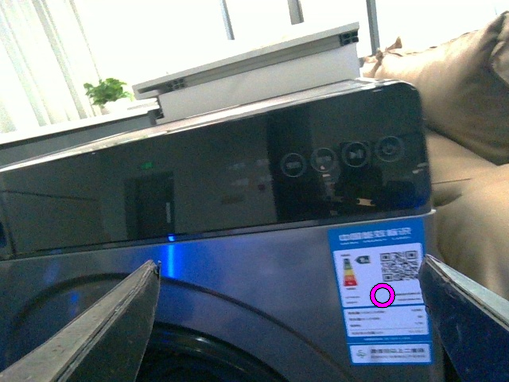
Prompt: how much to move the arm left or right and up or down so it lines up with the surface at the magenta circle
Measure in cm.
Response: 9.3 centimetres to the right, 12.5 centimetres down

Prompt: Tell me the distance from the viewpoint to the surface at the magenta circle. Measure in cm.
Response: roughly 25.1 centimetres

